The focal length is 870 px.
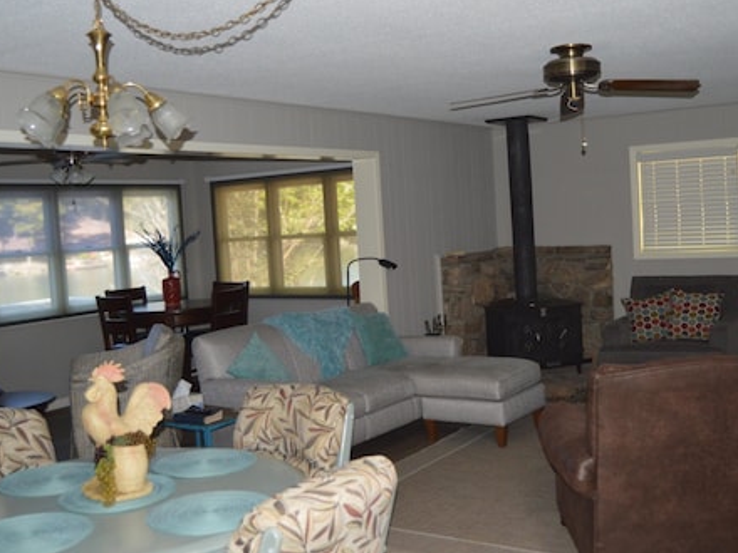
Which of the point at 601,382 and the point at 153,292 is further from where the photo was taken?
the point at 153,292

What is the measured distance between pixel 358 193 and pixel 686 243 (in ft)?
9.79

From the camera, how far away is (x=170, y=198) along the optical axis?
9809 millimetres

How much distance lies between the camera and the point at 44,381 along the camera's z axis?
8.11m

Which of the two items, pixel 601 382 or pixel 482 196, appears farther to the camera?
pixel 482 196

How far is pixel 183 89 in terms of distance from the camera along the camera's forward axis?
5.23m

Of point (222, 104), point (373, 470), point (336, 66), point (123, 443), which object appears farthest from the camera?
point (222, 104)

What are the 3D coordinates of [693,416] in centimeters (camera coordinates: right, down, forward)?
(119, 52, 315)

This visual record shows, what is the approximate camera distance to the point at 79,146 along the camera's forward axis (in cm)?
494

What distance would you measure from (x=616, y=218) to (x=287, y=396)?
534 centimetres

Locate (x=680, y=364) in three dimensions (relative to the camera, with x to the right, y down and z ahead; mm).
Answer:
(1132, 321, 3110)

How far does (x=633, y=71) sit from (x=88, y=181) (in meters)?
4.94

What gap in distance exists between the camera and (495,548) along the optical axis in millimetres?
3951

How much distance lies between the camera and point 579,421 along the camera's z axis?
3740 millimetres

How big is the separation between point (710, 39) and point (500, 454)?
273cm

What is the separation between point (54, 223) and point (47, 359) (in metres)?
1.31

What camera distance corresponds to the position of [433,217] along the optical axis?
764cm

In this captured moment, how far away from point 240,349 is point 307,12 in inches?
103

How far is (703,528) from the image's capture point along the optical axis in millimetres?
3291

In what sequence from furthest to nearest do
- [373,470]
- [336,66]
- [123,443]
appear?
[336,66], [123,443], [373,470]

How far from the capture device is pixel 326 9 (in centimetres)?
338

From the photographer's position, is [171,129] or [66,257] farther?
[66,257]

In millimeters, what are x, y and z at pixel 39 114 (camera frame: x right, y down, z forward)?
(-975, -480, 2629)
